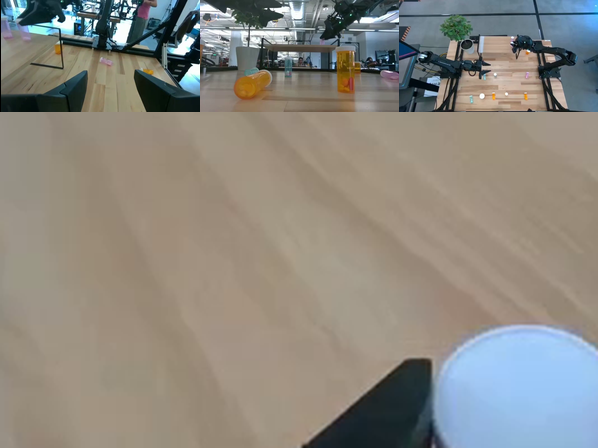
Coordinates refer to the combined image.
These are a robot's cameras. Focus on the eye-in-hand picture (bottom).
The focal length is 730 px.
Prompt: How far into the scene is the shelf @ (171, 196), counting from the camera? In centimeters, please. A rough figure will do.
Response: Around 24 cm

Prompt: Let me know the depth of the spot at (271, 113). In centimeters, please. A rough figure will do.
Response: Around 26 cm

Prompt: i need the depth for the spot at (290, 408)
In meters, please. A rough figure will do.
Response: Around 0.18 m

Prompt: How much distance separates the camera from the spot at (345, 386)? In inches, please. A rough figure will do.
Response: Around 7 in

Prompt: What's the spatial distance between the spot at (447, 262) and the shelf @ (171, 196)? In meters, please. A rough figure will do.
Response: Around 0.09 m

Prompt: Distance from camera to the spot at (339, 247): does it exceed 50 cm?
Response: No

